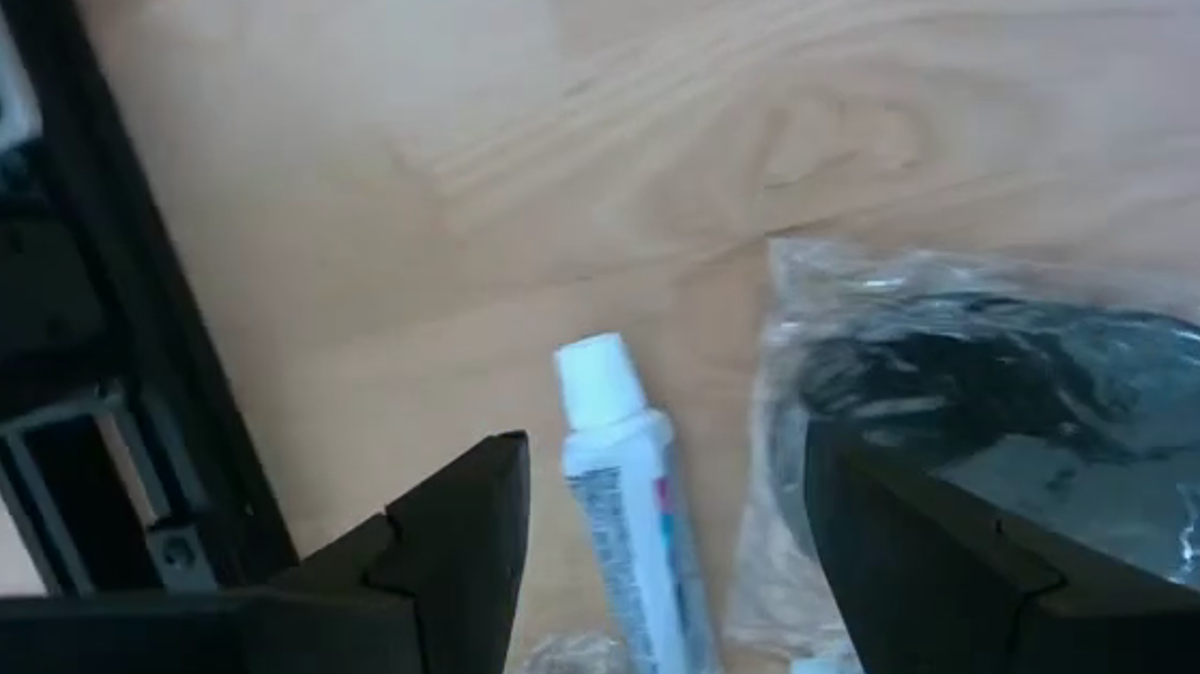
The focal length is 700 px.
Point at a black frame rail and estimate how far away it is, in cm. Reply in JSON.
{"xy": [142, 340], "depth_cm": 17.7}
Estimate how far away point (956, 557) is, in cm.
6.7
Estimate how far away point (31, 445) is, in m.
0.20
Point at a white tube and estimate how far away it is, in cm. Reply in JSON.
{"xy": [625, 522], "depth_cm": 15.2}
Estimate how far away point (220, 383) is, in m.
0.20
